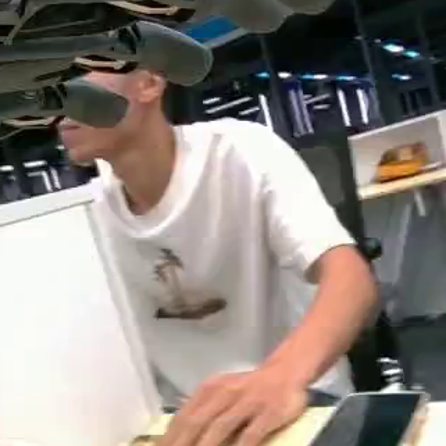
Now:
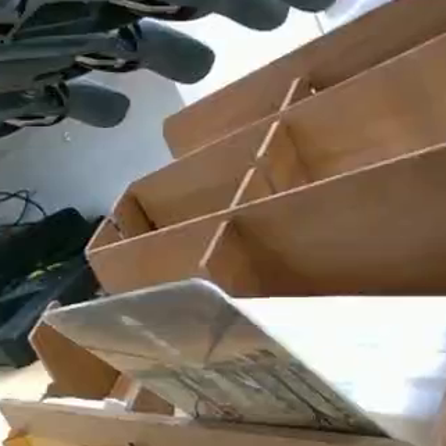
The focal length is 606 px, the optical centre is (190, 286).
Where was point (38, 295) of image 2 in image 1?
out of view
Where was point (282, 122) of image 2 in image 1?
out of view
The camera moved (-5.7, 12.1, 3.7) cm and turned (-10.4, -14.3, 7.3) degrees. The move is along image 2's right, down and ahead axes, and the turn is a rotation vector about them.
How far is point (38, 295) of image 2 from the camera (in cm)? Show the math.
In image 1: out of view, so can't triangulate
Depth ≈ 64.3 cm
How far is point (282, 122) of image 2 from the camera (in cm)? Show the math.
In image 1: out of view, so can't triangulate
Depth ≈ 22.9 cm
